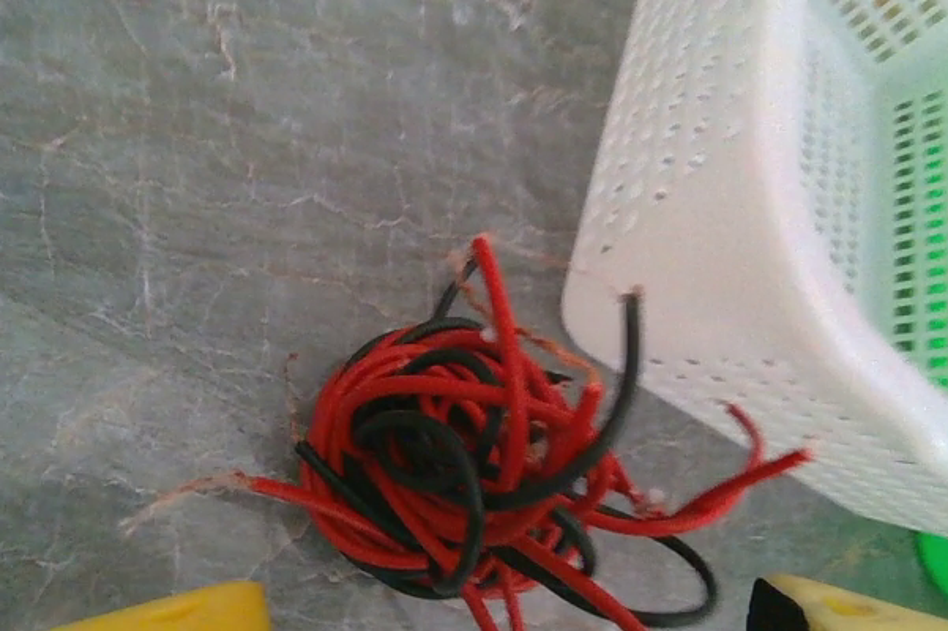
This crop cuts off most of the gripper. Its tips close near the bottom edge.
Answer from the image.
the white basket near (742, 284) left/right from fingers: Right by 0.047 m
TCP to the white basket near (742, 284) along tool axis: 0.052 m
the white basket near (742, 284) vertical misalignment, end effector frame: Up by 0.035 m
